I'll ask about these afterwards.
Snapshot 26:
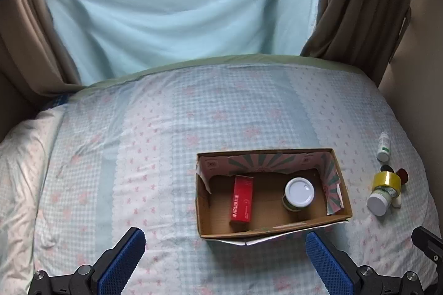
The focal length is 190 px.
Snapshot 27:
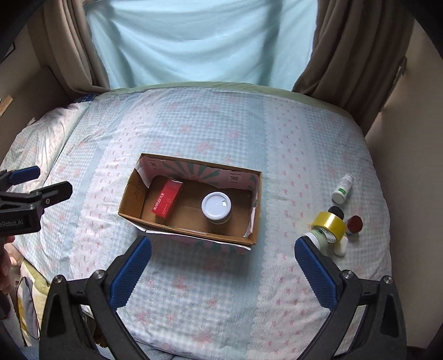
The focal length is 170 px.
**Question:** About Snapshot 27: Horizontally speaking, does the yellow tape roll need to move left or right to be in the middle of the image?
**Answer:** left

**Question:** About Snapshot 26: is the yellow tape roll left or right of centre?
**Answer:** right

